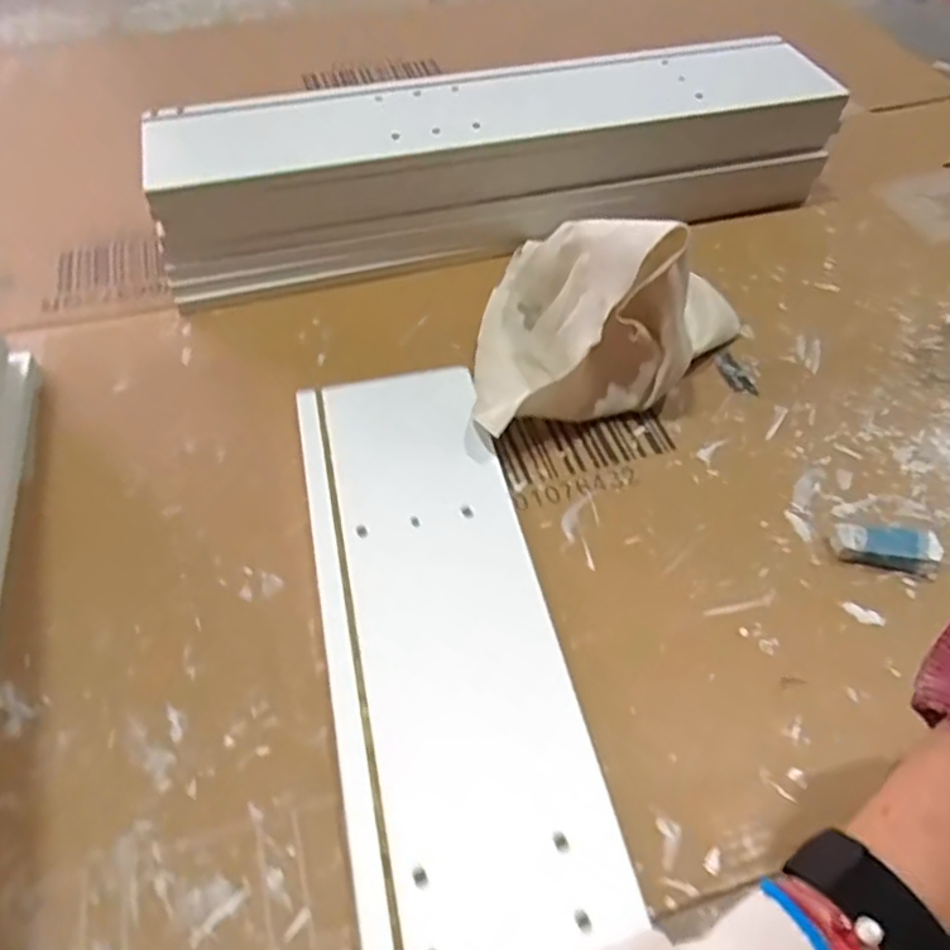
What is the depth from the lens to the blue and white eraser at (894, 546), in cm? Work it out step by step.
Edges: (831, 537), (942, 556)
Actual span parallel to the image plane ≈ 6.6 cm
Apparent span = √((942 − 831)² + (556 − 537)²) = 113 px
Focal length ≈ 760 px
Depth = focal length × actual span / apparent span = 760 × 6.6 / 113 = 44.4 cm
